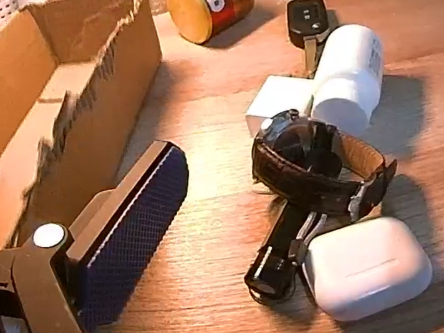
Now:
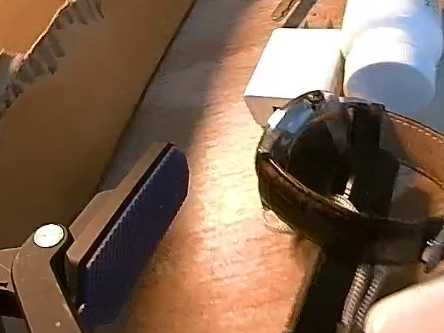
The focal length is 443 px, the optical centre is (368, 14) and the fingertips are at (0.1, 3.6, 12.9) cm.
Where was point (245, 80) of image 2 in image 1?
[246, 107]
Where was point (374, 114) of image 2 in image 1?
[329, 131]
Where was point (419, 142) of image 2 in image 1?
[356, 151]
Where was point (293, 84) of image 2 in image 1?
[279, 110]
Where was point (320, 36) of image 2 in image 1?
[299, 82]
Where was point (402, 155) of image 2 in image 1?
[345, 159]
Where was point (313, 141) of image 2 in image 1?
[289, 140]
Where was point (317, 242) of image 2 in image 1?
[286, 197]
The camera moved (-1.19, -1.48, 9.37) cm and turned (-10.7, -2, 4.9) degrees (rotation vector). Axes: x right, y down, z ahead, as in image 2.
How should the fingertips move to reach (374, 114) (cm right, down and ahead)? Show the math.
In image 1: (329, 131)
Lens distortion: small
Corrected for the turn = (329, 131) rotated by (10.7, 2, -4.9) degrees = (352, 48)
Disparity in y = 48 − 114 = -66 px
Pixels from centre = 48 − 14 = 34 px
Depth = (focal length × move down − pixels from centre × move ahead) / disparity = (443 × (-1.48) − 34 × 9.37) / (-66) = (-655.64 − 318.58) / (-66) = -974.22 / (-66) = 14.8 cm
Right of the camera = (x − centre x) × depth / focal length = (374 − 368) × 14.8 / 443 = 0.2 cm
Down from the camera = (y − centre y) × depth / focal length = (114 − 14) × 14.8 / 443 = 3.3 cm
Offset = (right, down, depth) − fingertips = (0.2, 3.3, 14.8) − (0.1, 3.6, 12.9) = (0.1, -0.3, 1.9) cm
If I closed now, would that point be between the fingertips? no
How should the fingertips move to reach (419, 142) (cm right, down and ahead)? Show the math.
In image 1: (356, 151)
Lens distortion: small
Corrected for the turn = (356, 151) rotated by (10.7, 2, -4.9) degrees = (379, 64)
Disparity in y = 64 − 142 = -78 px
Pixels from centre = 64 − 14 = 50 px
Depth = (focal length × move down − pixels from centre × move ahead) / disparity = (443 × (-1.48) − 50 × 9.37) / (-78) = (-655.64 − 468.5) / (-78) = -1124.14 / (-78) = 14.4 cm
Right of the camera = (x − centre x) × depth / focal length = (419 − 368) × 14.4 / 443 = 1.7 cm
Down from the camera = (y − centre y) × depth / focal length = (142 − 14) × 14.4 / 443 = 4.2 cm
Offset = (right, down, depth) − fingertips = (1.7, 4.2, 14.4) − (0.1, 3.6, 12.9) = (1.6, 0.6, 1.5) cm
If I closed now, would that point be between the fingertips? maybe
